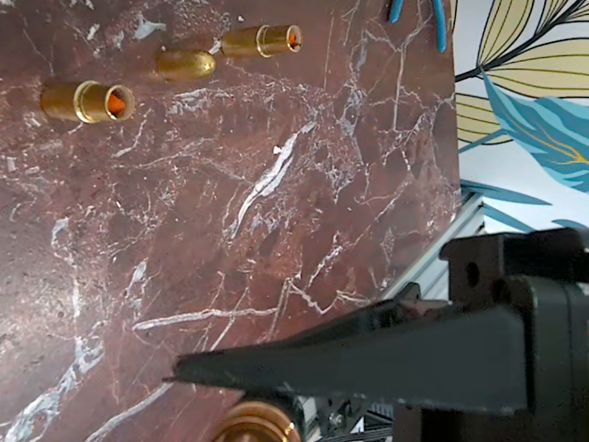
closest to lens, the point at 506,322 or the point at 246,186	point at 506,322
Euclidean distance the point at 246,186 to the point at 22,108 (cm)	18
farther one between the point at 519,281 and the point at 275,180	point at 275,180
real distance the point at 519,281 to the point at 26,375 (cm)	26
